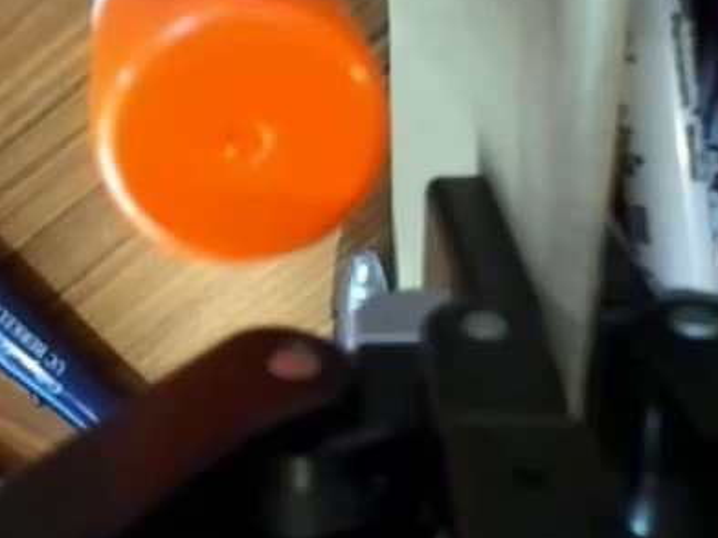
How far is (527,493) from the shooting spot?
0.098 meters

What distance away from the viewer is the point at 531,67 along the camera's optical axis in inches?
5.48

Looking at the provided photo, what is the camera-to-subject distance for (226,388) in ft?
0.383

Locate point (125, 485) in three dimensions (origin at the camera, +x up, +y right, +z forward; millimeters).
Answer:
(-16, -18, 104)

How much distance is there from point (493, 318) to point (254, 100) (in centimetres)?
3.2

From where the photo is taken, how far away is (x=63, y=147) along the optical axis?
22.4cm

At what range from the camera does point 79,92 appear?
220mm

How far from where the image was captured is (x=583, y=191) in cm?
13.4

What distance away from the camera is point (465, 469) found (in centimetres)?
10.1

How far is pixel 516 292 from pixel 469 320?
0.035ft

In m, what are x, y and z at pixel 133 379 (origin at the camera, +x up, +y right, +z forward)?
(-0.020, -0.042, 0.249)

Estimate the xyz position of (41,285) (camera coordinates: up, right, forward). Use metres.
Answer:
(-0.003, -0.057, 0.238)

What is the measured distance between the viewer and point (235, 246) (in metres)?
0.122

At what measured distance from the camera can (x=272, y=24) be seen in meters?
0.113

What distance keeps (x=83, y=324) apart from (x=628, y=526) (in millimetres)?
162

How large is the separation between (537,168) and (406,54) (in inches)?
2.65
